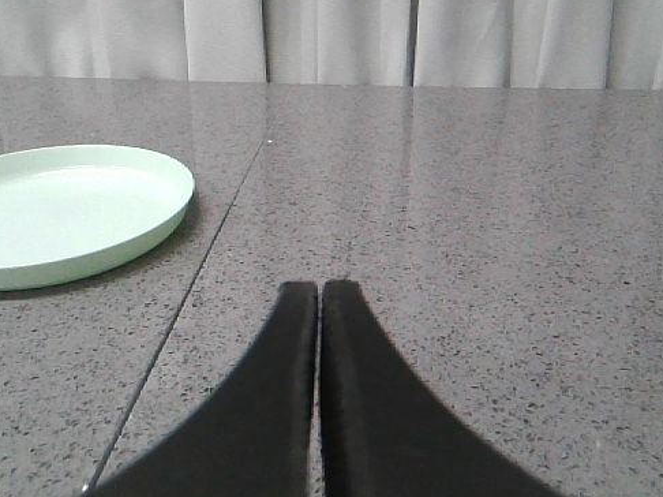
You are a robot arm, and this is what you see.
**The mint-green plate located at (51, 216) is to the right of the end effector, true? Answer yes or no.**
No

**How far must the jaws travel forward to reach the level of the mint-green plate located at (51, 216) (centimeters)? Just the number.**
30.2

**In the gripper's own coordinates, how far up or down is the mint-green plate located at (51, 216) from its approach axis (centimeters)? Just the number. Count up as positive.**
-12.3

